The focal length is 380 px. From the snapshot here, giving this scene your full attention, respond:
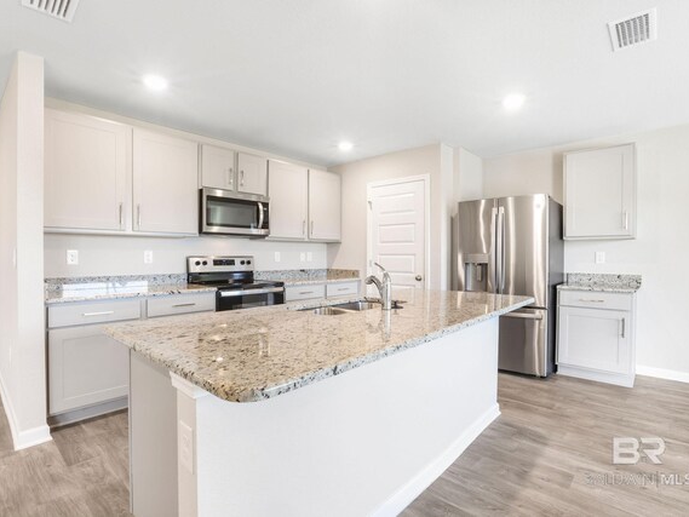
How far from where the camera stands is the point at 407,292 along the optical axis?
288 cm

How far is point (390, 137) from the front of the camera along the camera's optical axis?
3851 mm

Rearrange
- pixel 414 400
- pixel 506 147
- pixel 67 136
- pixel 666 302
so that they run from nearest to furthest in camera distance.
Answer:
1. pixel 414 400
2. pixel 67 136
3. pixel 666 302
4. pixel 506 147

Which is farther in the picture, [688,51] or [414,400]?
[688,51]

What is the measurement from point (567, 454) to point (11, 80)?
4182 mm

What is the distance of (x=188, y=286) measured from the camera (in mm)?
3367

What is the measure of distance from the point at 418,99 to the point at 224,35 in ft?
4.87

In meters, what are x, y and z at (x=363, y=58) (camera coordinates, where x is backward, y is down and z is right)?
(-2.33, -1.23, 0.12)

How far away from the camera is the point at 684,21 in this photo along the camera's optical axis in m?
1.92

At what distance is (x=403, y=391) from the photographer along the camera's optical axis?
1.74 metres

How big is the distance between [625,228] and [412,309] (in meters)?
2.78

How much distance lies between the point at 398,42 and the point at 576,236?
2810mm

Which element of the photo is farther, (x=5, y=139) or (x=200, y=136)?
(x=200, y=136)

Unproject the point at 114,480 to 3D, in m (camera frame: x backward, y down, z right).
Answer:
(-1.97, 1.15, -1.19)

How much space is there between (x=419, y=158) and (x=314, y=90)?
175 centimetres

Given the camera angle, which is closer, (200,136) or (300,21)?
(300,21)

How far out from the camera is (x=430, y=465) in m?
1.94

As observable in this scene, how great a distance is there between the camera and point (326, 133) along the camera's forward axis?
3.75m

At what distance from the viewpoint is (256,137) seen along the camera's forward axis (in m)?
3.87

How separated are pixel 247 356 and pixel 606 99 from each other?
3.28 metres

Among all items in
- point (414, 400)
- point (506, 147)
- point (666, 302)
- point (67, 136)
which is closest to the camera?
point (414, 400)

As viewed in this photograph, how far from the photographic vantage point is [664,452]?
2.24m

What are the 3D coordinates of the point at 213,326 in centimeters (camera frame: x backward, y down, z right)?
(-155, 28, -53)
